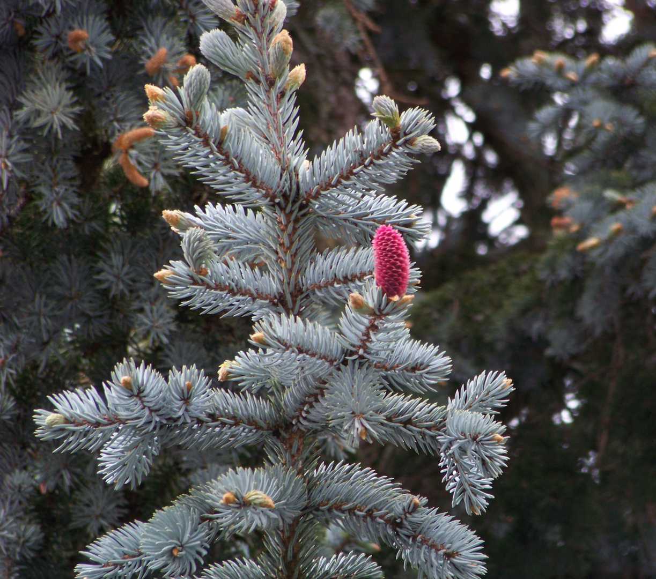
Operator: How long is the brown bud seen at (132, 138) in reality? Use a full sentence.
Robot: The longest side of the brown bud seen at (132, 138) is approximately 3.6cm.
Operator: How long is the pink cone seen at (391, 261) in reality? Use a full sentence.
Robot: The longest side of the pink cone seen at (391, 261) is approximately 4.2cm.
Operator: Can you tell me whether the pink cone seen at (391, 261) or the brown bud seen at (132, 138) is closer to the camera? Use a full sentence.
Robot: Measured from the camera, the closer of the pink cone seen at (391, 261) and the brown bud seen at (132, 138) is the pink cone.
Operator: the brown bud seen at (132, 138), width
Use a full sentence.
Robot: To grasp the brown bud seen at (132, 138), the gripper must open about 1.2cm.
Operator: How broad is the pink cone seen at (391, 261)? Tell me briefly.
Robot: In reality, the pink cone seen at (391, 261) is 2.1cm wide.
